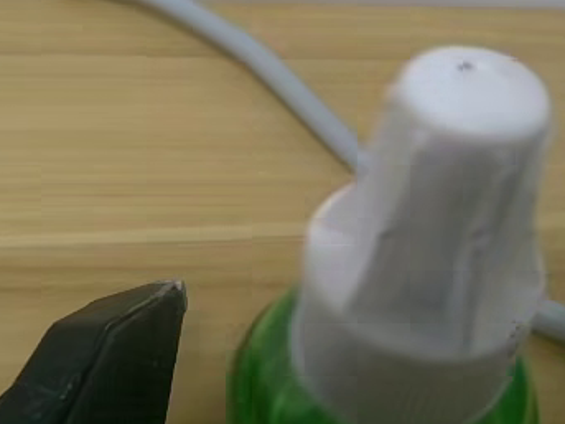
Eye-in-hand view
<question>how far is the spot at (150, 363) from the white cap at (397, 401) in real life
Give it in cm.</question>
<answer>approx. 3.3 cm</answer>
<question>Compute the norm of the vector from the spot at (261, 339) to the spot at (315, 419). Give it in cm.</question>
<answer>approx. 1.3 cm</answer>
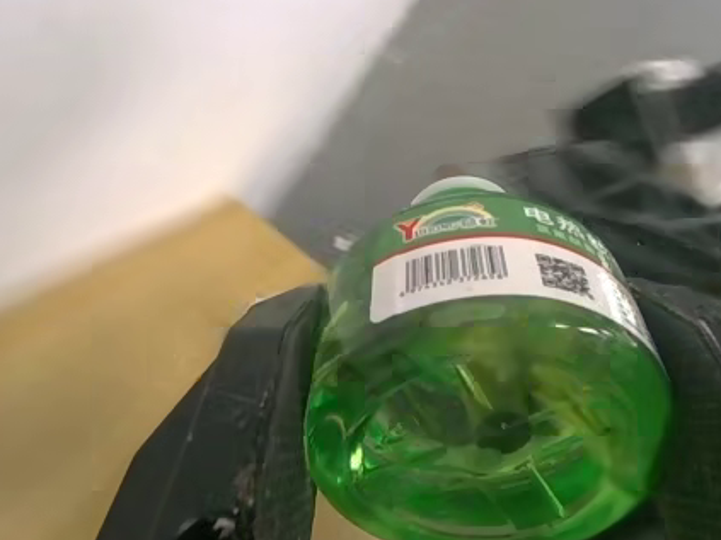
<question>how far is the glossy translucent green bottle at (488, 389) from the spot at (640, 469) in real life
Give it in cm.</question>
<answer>approx. 2.2 cm</answer>
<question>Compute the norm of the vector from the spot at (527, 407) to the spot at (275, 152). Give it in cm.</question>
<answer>approx. 56.9 cm</answer>
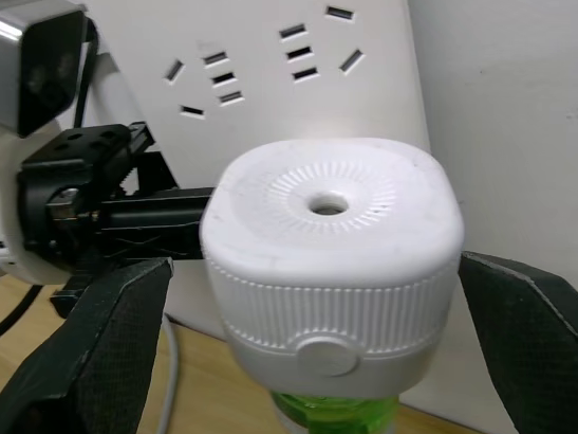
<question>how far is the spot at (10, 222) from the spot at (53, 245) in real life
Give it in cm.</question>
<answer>approx. 1.7 cm</answer>
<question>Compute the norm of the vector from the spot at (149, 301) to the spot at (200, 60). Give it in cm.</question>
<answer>approx. 7.7 cm</answer>
